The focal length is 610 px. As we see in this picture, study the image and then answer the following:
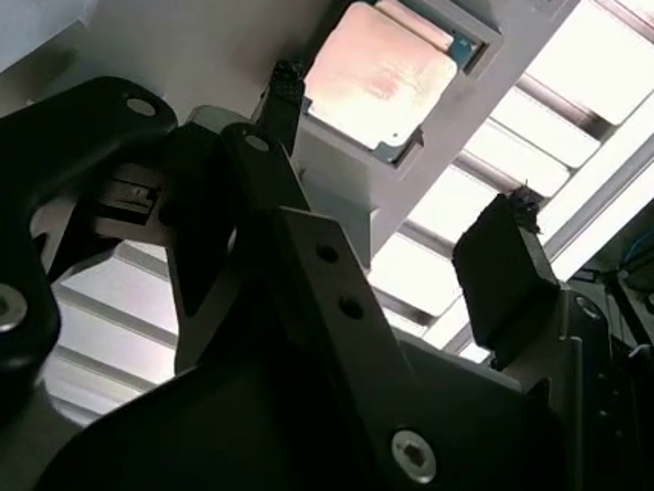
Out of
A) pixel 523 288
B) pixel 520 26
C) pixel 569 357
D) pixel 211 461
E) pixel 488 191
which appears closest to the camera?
pixel 211 461

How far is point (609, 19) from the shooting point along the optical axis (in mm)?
207

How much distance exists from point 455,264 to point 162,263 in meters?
0.17

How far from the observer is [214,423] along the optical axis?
0.07 meters

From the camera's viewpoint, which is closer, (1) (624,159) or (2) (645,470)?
(2) (645,470)

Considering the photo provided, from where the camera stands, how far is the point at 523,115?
23.2cm

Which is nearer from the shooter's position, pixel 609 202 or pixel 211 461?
pixel 211 461

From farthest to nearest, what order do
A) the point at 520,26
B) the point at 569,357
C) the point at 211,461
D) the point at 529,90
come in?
the point at 529,90, the point at 520,26, the point at 569,357, the point at 211,461

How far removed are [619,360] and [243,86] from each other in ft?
0.54

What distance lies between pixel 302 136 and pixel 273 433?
0.578 ft

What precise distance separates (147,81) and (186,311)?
0.470ft

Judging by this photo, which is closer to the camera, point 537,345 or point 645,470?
point 645,470

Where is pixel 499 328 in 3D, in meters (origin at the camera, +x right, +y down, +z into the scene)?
(0.036, 0.017, 0.128)

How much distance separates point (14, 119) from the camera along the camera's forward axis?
88mm

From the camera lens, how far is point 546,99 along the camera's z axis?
0.751 feet

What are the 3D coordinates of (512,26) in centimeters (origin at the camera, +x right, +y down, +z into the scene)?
(6.5, -7.6, 20.3)

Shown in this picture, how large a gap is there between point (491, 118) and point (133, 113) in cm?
16.6

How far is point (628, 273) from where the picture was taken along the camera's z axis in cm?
118.9

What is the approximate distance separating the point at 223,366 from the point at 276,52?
0.536 ft

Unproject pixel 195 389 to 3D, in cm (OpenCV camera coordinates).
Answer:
(-1.5, 1.6, 7.0)

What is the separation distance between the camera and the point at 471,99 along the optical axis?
0.725ft

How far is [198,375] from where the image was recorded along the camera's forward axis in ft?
0.24

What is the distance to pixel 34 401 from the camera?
6.6 centimetres
